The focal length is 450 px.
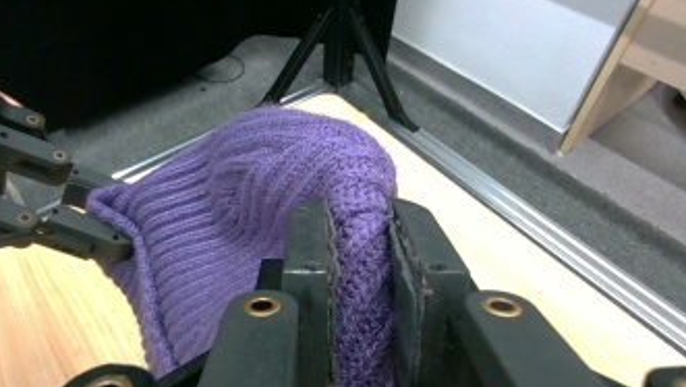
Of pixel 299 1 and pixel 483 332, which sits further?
pixel 299 1

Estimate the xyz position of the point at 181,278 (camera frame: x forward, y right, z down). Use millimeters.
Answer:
(174, -64, 34)

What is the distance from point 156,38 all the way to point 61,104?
36.0 cm

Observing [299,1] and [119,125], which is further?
[299,1]

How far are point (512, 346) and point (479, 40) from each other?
1.561 metres

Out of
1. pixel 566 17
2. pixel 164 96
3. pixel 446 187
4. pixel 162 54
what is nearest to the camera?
pixel 446 187

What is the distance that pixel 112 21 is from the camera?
4.270 feet

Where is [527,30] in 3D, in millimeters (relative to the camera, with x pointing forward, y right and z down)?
(1343, 532, -473)

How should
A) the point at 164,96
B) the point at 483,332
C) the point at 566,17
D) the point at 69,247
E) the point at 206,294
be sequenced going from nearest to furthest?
the point at 483,332, the point at 206,294, the point at 69,247, the point at 566,17, the point at 164,96

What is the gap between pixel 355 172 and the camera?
125mm

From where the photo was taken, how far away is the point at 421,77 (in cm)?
171.6

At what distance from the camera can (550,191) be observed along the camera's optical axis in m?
1.347

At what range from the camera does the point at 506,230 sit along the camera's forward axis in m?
0.469

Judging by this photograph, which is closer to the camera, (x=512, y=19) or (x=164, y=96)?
(x=512, y=19)

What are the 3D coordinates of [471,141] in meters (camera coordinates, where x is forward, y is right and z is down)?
(1.485, 0.413, -0.167)

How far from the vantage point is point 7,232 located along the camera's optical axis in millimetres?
177

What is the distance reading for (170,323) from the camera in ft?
0.547

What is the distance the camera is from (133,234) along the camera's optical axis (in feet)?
0.651

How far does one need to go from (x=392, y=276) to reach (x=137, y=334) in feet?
1.149

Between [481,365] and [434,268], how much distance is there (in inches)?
0.77

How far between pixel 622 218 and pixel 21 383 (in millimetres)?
1404

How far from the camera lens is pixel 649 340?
0.397m

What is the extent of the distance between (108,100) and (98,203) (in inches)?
56.41
